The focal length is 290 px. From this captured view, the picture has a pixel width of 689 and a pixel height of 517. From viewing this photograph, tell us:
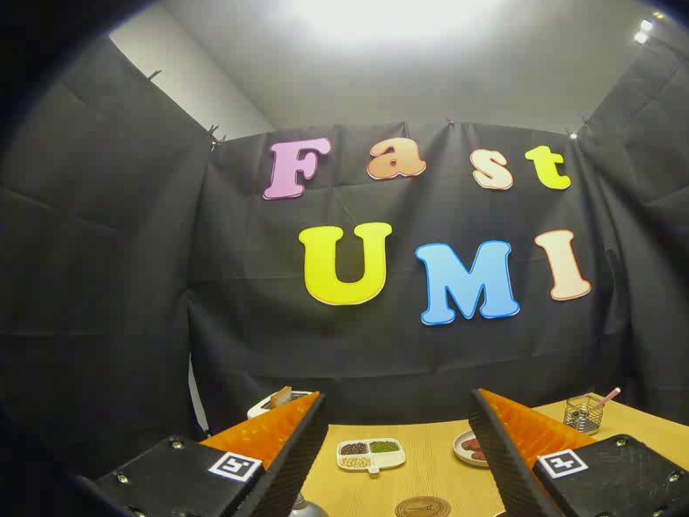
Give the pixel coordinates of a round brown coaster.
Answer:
(423, 509)

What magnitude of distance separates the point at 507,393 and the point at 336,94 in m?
2.720

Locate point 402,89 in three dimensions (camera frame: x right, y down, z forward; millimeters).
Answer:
(393, -1669, 2024)

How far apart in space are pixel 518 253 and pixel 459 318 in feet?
1.154

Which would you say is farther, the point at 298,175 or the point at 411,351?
the point at 298,175

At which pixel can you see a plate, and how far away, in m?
[467, 447], 0.467 m

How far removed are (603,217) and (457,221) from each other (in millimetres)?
677

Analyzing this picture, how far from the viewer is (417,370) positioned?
0.797 metres

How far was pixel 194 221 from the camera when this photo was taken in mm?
1098

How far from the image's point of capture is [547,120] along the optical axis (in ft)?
6.036

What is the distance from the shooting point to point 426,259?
91.9 cm

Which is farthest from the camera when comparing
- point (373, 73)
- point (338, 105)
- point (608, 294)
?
point (338, 105)

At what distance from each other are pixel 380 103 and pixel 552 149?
1.682 metres

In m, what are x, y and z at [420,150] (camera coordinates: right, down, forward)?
(0.292, -0.519, 1.091)

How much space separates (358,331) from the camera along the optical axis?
2.861ft

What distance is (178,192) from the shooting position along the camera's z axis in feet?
3.364

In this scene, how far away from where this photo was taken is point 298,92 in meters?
2.229

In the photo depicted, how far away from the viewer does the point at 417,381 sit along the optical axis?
0.785m

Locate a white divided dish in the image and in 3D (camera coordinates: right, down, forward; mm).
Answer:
(372, 455), at (38, 516, 517)

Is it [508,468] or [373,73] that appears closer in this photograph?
[508,468]

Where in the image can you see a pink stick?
[608,397]
